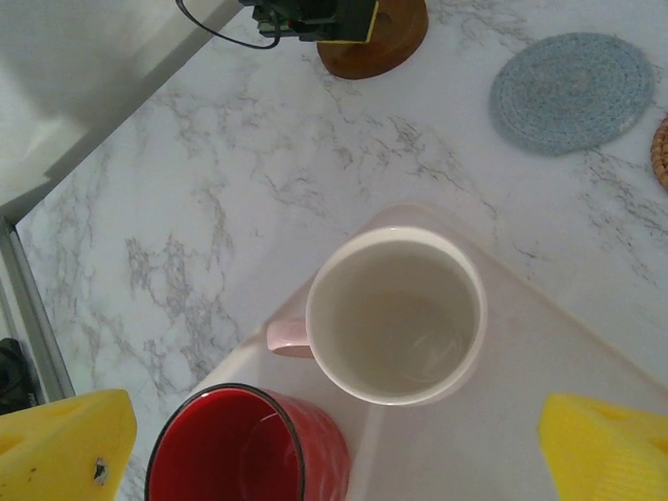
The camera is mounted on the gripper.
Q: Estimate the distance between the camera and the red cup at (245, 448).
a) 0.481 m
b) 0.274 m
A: b
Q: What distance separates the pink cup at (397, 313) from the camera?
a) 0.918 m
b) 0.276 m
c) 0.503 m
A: b
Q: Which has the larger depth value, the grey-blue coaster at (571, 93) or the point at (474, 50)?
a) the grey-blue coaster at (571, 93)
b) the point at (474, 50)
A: b
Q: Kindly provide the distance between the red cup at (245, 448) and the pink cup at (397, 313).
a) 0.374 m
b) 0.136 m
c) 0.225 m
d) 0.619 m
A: b
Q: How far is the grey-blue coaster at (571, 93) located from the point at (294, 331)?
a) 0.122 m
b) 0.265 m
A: b
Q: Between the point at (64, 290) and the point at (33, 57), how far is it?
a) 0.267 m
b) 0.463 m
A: a
